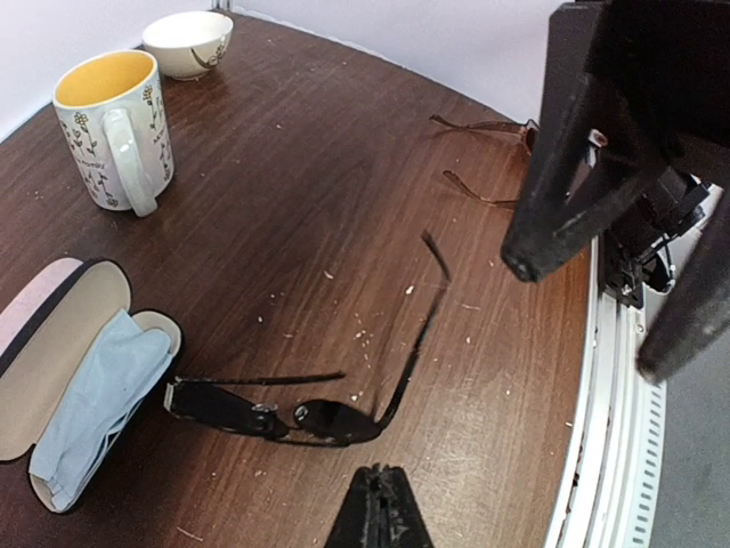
Along the camera's viewing axis, the surface at (452, 247) is 36 centimetres out.
The surface at (399, 234) has a depth from the camera of 35 centimetres.
Comparing how far the surface at (91, 362) and the surface at (365, 183) are from the camera, the nearer is the surface at (91, 362).
The surface at (546, 504) lies at roughly 25 centimetres from the camera.
The segment joining the surface at (546, 504) and the surface at (91, 362) has a length of 35 centimetres.
Taking depth into account, the surface at (427, 133) and the surface at (452, 247) are 17 centimetres apart.
